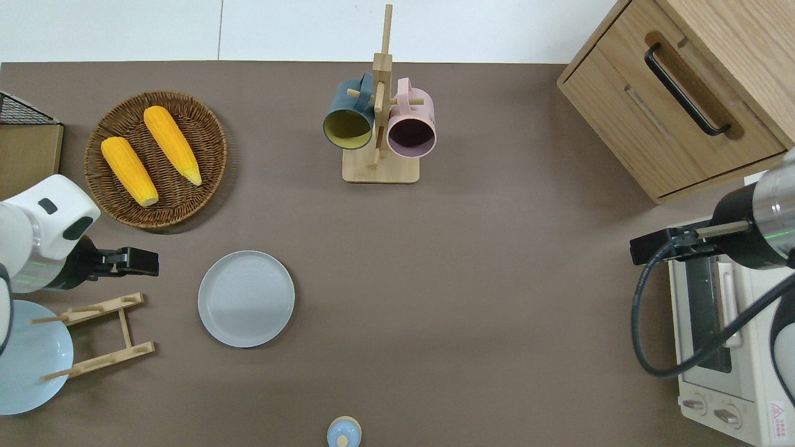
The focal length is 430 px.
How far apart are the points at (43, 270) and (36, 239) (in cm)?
3.6
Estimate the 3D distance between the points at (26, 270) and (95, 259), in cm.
9.6
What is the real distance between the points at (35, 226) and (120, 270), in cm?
15.2
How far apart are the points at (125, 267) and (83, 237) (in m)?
0.057
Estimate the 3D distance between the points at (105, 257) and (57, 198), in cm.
11.0
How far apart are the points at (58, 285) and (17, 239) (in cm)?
10.0
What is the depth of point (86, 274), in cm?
51.3
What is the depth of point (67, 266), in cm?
48.1
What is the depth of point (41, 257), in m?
0.436
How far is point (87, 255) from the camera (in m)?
0.507
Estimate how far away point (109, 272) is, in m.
0.557
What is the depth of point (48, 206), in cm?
44.9
